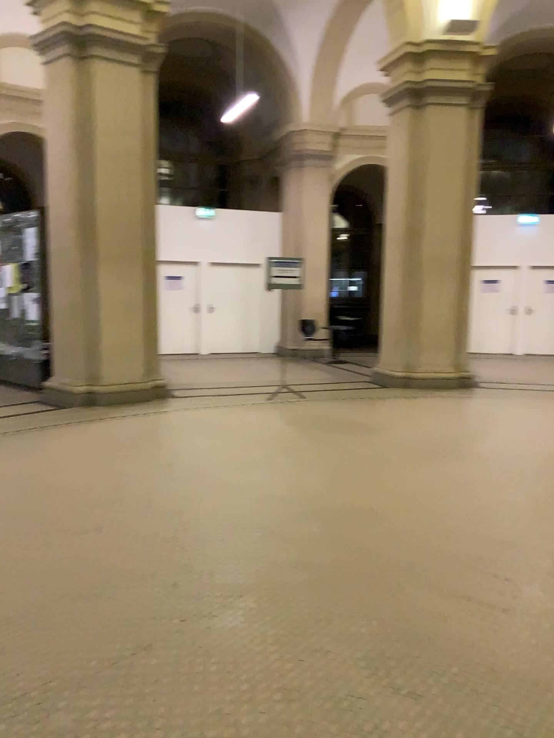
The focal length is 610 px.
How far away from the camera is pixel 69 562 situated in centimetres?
306

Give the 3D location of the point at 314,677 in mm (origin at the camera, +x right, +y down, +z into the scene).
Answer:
(138, 1132, 2186)

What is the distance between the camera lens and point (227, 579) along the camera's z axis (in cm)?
290

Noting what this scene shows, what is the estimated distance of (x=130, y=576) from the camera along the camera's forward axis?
2916 mm

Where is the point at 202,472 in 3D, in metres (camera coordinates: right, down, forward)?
(-0.55, 0.84, 4.59)

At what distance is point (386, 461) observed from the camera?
194 inches

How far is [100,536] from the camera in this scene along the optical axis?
3385mm

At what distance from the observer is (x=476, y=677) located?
2.22 m

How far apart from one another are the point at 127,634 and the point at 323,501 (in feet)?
6.00

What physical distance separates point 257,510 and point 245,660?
5.17 ft

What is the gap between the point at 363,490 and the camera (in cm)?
425

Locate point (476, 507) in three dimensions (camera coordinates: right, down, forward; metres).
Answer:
(1.30, 0.95, 3.96)

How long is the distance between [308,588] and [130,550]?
0.99 meters

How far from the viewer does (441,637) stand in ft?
8.06

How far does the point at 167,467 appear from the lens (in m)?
4.70

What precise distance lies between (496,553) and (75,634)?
7.06ft
